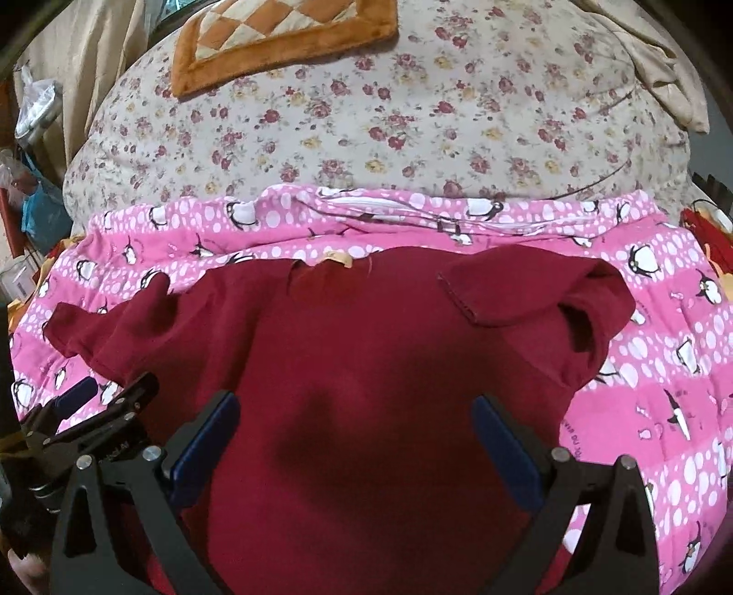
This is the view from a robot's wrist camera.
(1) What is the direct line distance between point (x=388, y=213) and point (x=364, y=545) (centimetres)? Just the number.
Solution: 31.9
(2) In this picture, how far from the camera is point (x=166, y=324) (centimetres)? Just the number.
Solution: 25.8
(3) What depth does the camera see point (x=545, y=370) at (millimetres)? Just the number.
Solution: 155
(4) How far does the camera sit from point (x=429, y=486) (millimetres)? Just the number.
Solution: 131
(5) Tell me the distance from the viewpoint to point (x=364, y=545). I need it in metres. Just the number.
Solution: 0.112
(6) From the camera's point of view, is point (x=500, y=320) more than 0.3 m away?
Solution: No.
